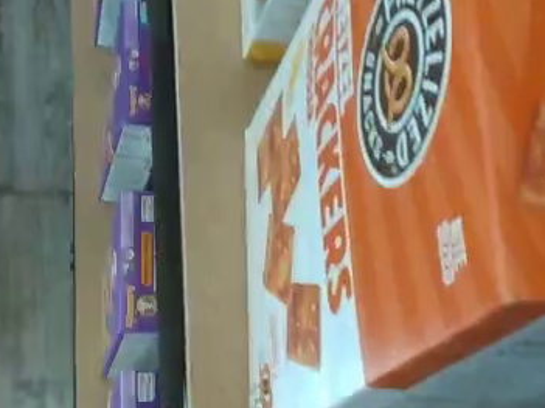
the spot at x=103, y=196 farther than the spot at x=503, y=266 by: 883 millimeters
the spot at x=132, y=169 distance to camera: 997 millimeters
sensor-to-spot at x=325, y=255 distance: 275 millimeters
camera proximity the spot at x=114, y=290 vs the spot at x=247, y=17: the spot at x=247, y=17
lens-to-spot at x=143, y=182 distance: 1022 millimeters
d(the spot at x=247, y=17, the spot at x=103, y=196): 669 millimeters
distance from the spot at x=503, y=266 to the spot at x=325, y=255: 105 millimeters
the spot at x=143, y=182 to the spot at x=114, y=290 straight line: 187 millimeters
